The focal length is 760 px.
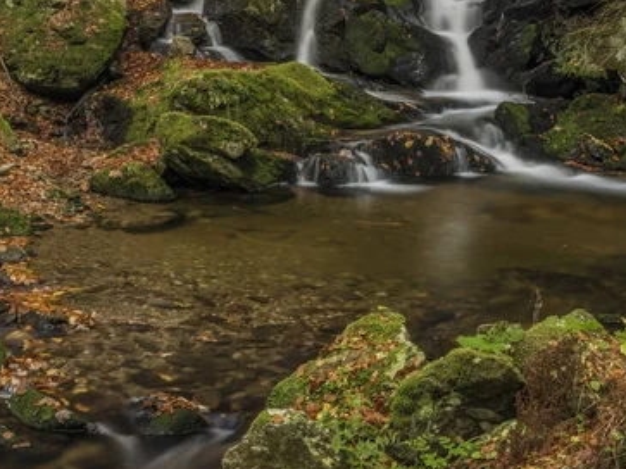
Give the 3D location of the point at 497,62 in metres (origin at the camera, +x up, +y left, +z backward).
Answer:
(4.57, -4.91, -20.22)

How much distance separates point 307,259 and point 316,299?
1.60 meters

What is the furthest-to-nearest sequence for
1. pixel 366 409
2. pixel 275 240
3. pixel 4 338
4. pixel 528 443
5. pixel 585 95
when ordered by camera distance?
pixel 585 95 > pixel 275 240 > pixel 4 338 > pixel 366 409 > pixel 528 443

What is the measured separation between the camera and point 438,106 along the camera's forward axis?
18.4 meters

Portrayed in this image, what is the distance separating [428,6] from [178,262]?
48.5 ft

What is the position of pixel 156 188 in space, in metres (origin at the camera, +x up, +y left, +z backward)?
(0.80, 2.74, -13.22)

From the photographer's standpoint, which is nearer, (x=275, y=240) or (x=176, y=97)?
(x=275, y=240)

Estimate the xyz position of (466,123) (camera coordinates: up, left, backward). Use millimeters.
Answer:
(2570, -3534, -17562)

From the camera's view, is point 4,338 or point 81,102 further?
point 81,102

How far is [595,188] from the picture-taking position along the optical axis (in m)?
15.2

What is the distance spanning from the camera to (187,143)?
13697mm

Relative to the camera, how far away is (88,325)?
7832mm

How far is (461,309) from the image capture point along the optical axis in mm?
8899

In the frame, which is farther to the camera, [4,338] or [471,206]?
[471,206]

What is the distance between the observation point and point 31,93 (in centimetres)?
1596

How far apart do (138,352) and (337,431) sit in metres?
2.84

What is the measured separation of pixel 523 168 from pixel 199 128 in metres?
7.30

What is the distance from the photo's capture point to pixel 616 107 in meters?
17.3

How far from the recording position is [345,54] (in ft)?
65.1

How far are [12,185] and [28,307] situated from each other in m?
4.82

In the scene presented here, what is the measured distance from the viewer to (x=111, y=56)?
16584 millimetres

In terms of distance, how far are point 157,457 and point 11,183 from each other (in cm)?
793

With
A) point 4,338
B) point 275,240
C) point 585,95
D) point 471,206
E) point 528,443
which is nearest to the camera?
point 528,443
